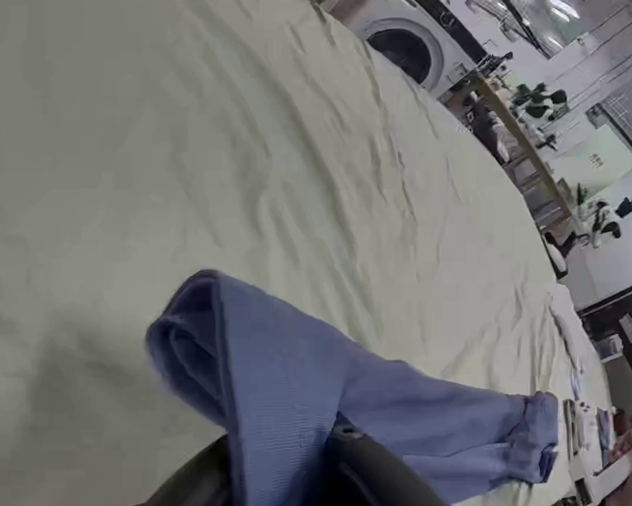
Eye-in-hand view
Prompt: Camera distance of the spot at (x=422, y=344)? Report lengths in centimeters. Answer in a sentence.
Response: The distance from the camera to the spot at (x=422, y=344) is 33.1 cm.

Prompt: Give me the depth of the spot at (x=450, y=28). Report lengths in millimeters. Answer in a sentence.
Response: The distance between the lens and the spot at (x=450, y=28) is 1187 mm.

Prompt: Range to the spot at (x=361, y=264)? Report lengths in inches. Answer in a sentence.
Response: From the viewpoint of this photo, the spot at (x=361, y=264) is 12.4 in away.

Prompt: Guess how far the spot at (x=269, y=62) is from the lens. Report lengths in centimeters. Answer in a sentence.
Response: The spot at (x=269, y=62) is at a depth of 37.9 cm.

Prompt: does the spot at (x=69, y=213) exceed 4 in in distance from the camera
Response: Yes

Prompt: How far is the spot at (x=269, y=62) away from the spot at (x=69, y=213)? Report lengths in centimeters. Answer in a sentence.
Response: Measured in 3D, the distance from the spot at (x=269, y=62) to the spot at (x=69, y=213) is 32.4 cm.

